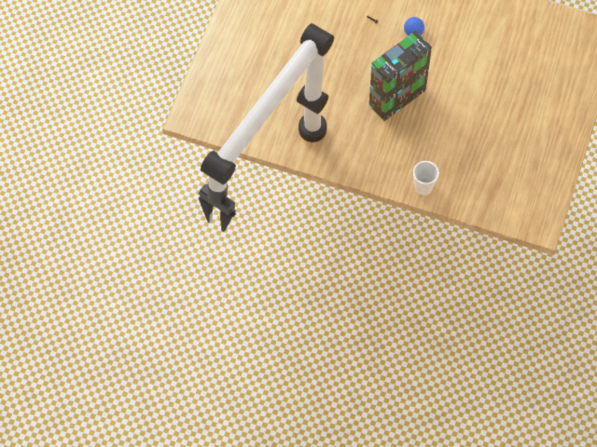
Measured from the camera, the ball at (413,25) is 4.05 m away.
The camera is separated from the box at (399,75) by 3.82 m.
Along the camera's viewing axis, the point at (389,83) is 3.82 m out.
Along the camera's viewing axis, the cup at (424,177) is 3.91 m out.
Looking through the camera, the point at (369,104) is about 4.00 m away.
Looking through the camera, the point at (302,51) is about 3.57 m away.
